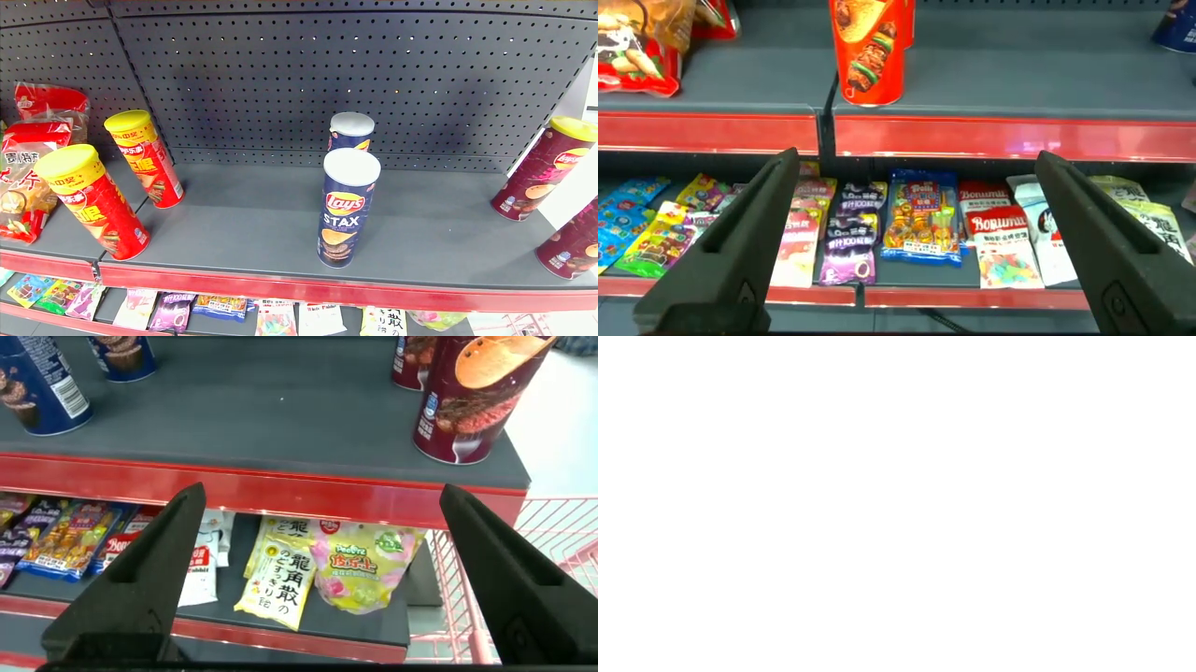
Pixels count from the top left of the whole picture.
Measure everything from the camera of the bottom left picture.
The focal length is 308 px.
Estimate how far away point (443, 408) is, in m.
0.23
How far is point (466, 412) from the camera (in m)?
0.22
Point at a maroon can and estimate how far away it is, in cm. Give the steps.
Pixel: (472, 396)
Endpoints: (427, 380), (517, 403)
Size in pixels = √((517 − 427)² + (403 − 380)²) = 93 px
True size ≈ 6.3 cm
Distance = focal length × true size ÷ size in pixels = 308 × 6.3 ÷ 93 = 20.9 cm
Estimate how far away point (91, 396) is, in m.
0.36
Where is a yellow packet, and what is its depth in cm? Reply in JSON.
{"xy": [284, 574], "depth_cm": 62.3}
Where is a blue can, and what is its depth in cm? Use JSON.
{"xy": [37, 383], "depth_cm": 27.1}
